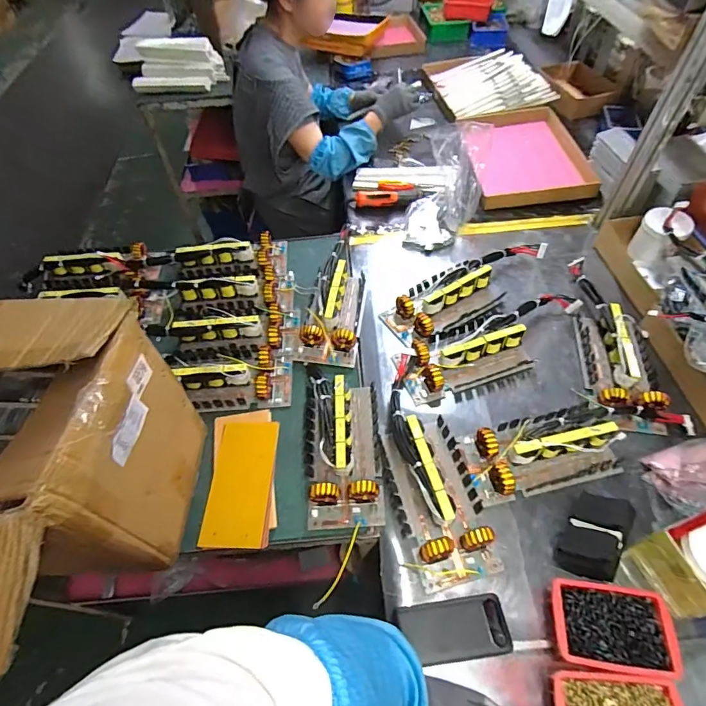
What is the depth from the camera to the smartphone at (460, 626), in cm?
59.8
